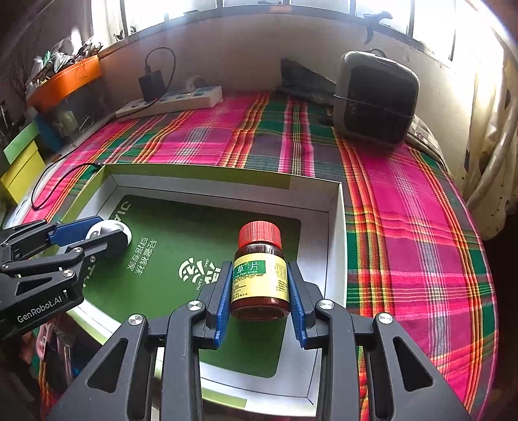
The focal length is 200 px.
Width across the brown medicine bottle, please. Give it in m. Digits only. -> 0.029
